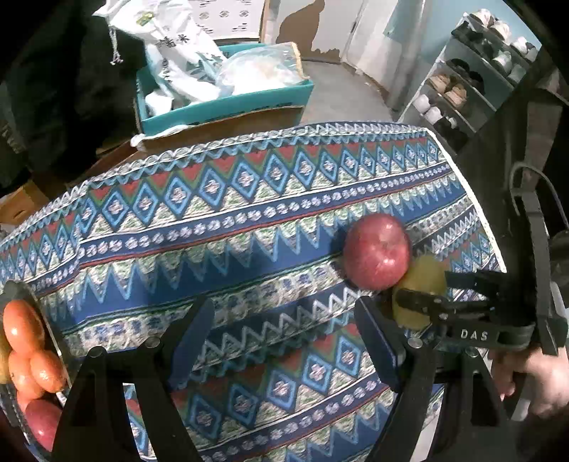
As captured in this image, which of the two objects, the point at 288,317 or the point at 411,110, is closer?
the point at 288,317

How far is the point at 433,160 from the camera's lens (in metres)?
0.322

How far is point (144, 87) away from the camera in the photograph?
0.315 metres

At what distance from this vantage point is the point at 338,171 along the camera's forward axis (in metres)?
0.266

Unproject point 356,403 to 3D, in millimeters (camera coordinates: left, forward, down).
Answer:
(-71, 158, 158)

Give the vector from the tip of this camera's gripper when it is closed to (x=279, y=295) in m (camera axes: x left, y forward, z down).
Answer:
(0.003, 0.067, 0.017)

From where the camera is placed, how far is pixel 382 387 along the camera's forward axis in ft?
0.548

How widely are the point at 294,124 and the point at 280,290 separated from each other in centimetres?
41.5

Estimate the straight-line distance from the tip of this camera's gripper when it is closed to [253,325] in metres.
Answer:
0.069

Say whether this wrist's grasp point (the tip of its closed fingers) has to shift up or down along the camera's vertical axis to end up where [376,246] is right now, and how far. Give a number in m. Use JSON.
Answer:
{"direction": "up", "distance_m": 0.029}

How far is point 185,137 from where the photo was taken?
340mm

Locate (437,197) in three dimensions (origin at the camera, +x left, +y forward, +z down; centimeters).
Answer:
(-26.1, 29.6, -7.0)

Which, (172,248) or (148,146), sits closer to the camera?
(172,248)

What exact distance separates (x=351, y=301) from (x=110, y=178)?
29.4cm

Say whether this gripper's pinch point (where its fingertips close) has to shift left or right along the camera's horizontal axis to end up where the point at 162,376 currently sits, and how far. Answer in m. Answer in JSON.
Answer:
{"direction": "left", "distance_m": 0.042}

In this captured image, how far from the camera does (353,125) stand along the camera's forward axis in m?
0.288

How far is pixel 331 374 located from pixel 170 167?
26.6 centimetres

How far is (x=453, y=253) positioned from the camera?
260 mm

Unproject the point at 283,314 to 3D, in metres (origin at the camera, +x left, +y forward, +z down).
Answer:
(-0.001, 0.191, 0.068)

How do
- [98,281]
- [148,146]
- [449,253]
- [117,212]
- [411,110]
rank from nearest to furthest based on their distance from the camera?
1. [98,281]
2. [117,212]
3. [449,253]
4. [148,146]
5. [411,110]

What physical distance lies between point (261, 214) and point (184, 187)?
0.088 metres

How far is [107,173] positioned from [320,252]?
258 millimetres

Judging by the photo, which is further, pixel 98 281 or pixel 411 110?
pixel 411 110

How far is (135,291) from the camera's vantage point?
15.4 centimetres

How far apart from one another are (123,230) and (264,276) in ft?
0.482

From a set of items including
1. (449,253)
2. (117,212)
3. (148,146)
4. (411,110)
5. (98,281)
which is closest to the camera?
(98,281)

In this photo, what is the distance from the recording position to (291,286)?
0.203 m
